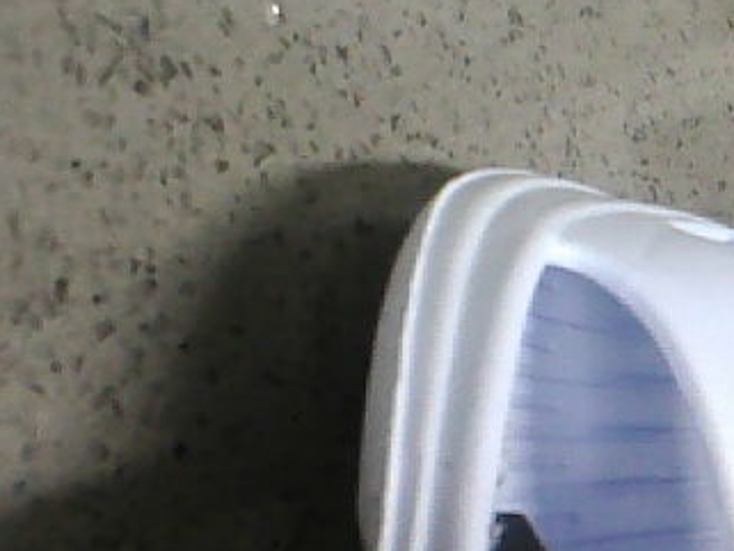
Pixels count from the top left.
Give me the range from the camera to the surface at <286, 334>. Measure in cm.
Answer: 15.2
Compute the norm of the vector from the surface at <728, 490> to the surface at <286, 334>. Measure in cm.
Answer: 6.1
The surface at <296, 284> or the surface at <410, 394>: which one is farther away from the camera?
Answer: surface at <296, 284>
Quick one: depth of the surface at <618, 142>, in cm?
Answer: 23.2
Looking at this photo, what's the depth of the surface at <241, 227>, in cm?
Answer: 14.9
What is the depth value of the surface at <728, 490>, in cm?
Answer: 11.9
